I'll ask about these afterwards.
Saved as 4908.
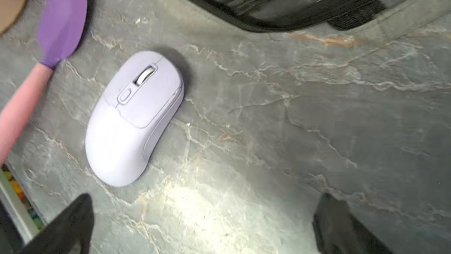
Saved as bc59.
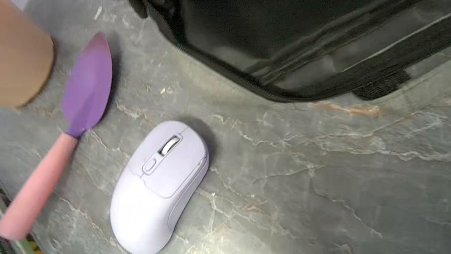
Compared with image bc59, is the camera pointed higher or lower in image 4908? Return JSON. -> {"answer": "lower"}
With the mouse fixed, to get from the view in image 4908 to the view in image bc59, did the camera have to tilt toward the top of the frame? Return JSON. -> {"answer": "yes"}
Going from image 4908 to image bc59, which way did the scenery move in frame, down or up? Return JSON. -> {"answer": "down"}
